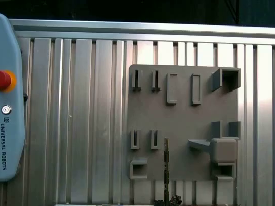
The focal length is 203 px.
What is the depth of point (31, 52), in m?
0.384
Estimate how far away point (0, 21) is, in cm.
34.7
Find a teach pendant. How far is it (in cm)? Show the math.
Location: (3, 102)
Edge pixels: (7, 18), (7, 180)
Size in pixels = 180 - 18 = 162 px
Physical size ≈ 28.3 cm
Depth = focal length * physical size / size in pixels = 203 * 28.3 / 162 = 35.5 cm
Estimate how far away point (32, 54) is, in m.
0.384
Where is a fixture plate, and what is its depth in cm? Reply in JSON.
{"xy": [184, 123], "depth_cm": 38.1}
